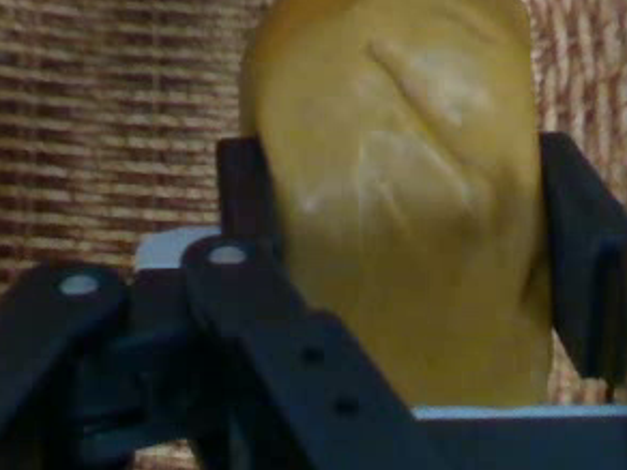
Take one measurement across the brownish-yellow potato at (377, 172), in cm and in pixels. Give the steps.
Actual size ≈ 3.6 cm
Opposite edges: (276, 181), (537, 160)
Size in the image = √((537 - 276)² + (181 - 160)²) = 262 px
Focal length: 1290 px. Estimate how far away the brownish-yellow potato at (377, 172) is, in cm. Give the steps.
Distance = focal length · actual size / size in the image = 1290 · 3.6 / 262 = 17.7 cm
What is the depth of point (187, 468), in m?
0.278
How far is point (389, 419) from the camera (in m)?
0.107
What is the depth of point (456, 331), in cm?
17.6
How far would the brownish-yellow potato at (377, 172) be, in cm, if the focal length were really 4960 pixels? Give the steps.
Distance = focal length · actual size / size in the image = 4960 · 3.6 / 262 = 68.2 cm
